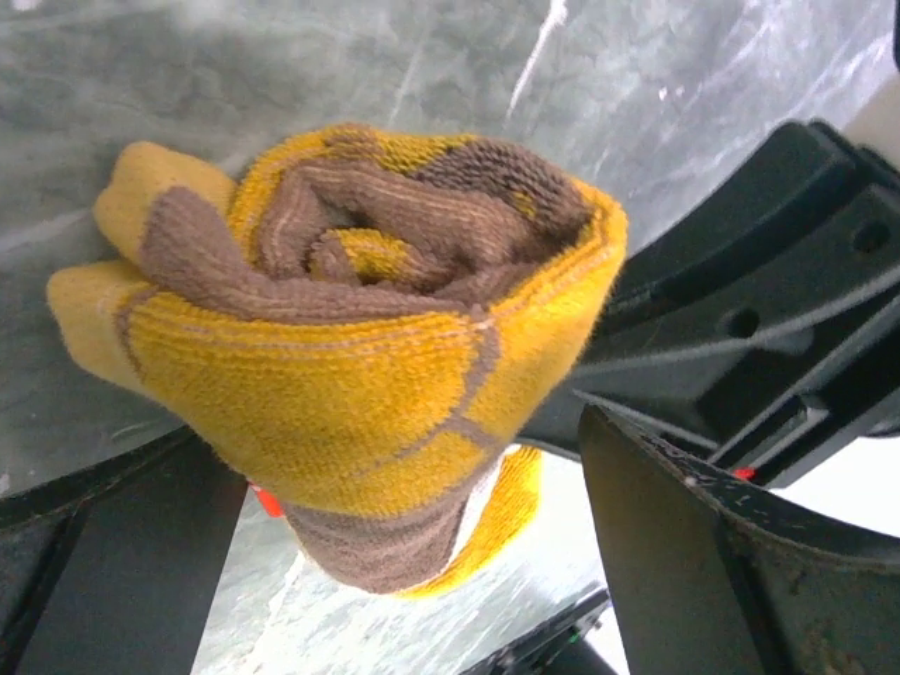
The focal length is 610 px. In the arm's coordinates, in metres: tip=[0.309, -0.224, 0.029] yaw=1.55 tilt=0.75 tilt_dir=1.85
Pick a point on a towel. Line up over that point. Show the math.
Towel: pixel (343, 305)
Where the gripper would land: (347, 357)
Offset right in the picture ≈ -0.029 m
Offset up in the picture ≈ 0.059 m
Picture right, in the arm's axes = (cos(yaw), sin(yaw)) = (cos(1.55), sin(1.55)) = (0.021, 1.000)
Picture up, in the arm's axes = (-sin(yaw), cos(yaw)) = (-1.000, 0.021)
Move = offset right × picture right + offset up × picture up = -0.029 × (0.021, 1.000) + 0.059 × (-1.000, 0.021) = (-0.060, -0.028) m
Goal = tip + move = (0.309, -0.224) + (-0.060, -0.028) = (0.249, -0.252) m
Length of the move = √((-0.060)² + (-0.028)²) = 0.066 m
Lined up before the move (within 0.02 m)? 0.066 ≥ 0.02, so no
